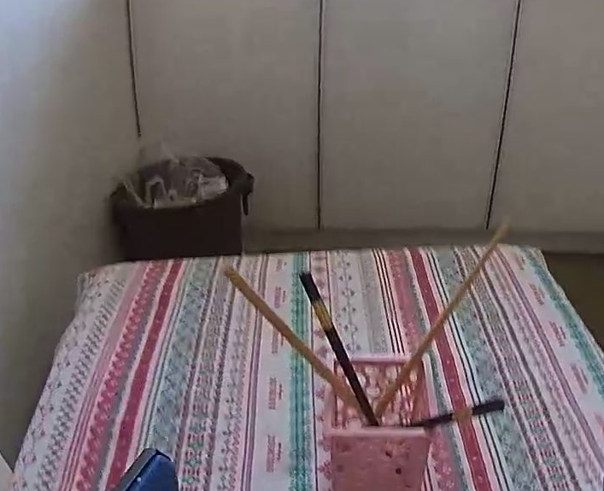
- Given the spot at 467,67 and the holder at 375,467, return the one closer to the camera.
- the holder at 375,467
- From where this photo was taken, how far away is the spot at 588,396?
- 17.7 inches
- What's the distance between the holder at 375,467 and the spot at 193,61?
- 36.4 inches
